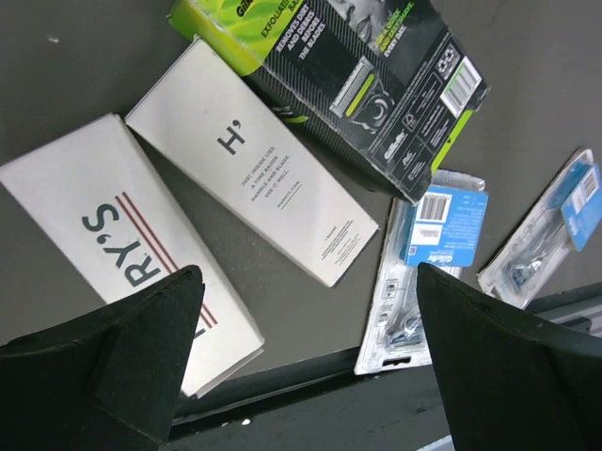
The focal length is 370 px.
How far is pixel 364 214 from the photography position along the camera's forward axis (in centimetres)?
25.5

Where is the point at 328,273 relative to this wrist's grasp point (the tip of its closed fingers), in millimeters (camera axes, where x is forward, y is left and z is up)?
(105, -15, -14)

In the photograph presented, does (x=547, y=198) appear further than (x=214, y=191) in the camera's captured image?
Yes

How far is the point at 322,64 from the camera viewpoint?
19.3 centimetres

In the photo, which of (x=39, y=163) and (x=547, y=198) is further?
(x=547, y=198)

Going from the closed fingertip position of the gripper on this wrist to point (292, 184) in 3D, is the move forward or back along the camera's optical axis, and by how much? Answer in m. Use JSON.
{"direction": "forward", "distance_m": 0.074}

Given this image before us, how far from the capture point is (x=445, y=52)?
0.741ft

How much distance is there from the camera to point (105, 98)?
19.7 centimetres

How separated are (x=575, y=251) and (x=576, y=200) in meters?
0.10

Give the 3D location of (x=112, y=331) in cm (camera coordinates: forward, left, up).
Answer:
(8.3, 4.4, -2.4)

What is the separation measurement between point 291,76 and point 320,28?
0.03 m

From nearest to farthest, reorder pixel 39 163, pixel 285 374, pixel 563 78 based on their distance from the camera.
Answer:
pixel 39 163
pixel 285 374
pixel 563 78

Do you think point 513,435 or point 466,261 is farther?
point 466,261

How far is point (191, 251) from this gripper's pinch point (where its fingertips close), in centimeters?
8.7

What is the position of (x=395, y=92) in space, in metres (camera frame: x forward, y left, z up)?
(0.217, -0.053, 0.079)

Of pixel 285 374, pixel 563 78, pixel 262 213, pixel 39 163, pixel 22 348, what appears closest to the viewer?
pixel 22 348

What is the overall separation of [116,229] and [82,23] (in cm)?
10.6

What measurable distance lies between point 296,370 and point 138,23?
278mm

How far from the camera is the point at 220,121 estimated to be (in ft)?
0.64

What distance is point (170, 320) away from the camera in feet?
0.38

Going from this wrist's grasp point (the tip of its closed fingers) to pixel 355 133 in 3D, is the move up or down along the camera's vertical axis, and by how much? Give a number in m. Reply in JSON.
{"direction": "up", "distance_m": 0.073}

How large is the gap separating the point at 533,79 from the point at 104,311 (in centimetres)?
40.4

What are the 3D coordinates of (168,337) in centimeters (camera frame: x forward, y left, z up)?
(11.4, 4.3, -3.5)

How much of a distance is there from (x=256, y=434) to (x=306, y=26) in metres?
0.30

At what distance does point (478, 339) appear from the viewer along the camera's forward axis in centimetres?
9.4

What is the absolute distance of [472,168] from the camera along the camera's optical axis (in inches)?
13.43

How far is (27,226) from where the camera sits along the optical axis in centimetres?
19.7
